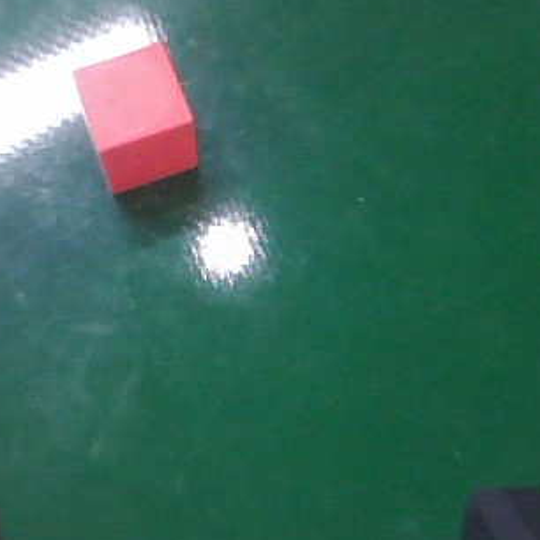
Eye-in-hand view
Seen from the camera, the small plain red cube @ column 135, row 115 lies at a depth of 29.8 cm.
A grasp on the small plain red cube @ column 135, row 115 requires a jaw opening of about 3.4 cm.
